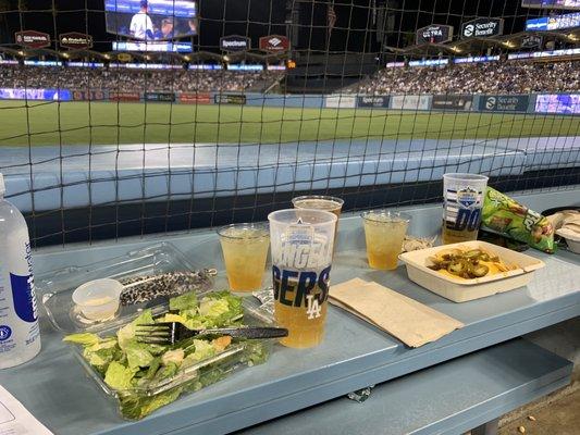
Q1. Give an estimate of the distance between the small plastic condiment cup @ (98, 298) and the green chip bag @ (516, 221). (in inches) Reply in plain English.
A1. The green chip bag @ (516, 221) lies at a distance from the small plastic condiment cup @ (98, 298) of about 27.8 inches.

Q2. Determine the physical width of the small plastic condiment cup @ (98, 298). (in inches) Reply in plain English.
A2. A grasp on the small plastic condiment cup @ (98, 298) requires a jaw opening of about 2.4 inches.

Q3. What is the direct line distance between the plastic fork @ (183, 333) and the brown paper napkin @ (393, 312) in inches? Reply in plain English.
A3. Between the plastic fork @ (183, 333) and the brown paper napkin @ (393, 312), the distance is 11.1 inches.

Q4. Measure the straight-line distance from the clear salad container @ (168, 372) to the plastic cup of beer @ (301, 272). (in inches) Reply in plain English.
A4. The real-world distance between the clear salad container @ (168, 372) and the plastic cup of beer @ (301, 272) is approximately 7.3 inches.

